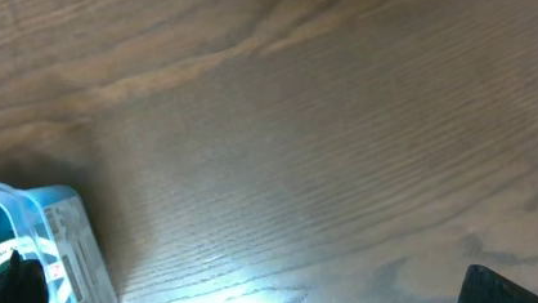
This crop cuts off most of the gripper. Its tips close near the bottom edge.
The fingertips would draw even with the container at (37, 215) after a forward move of 139 millimetres.
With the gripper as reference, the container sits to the left.
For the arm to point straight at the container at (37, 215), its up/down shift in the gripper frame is 74 millimetres down.
